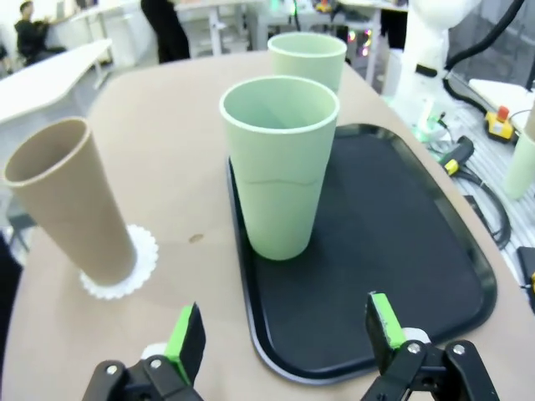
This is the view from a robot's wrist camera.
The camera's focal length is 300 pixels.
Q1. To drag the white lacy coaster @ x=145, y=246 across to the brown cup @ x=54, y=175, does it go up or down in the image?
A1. up

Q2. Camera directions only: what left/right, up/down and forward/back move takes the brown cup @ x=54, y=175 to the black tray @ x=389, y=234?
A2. 28.3cm right, 5.3cm down and 15.1cm forward

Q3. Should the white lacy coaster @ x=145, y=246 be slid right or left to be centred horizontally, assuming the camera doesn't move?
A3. right

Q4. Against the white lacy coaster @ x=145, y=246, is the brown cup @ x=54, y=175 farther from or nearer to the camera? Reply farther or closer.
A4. closer

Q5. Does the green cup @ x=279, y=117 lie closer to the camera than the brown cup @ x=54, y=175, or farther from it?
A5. farther

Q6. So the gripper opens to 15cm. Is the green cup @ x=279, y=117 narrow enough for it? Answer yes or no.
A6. yes

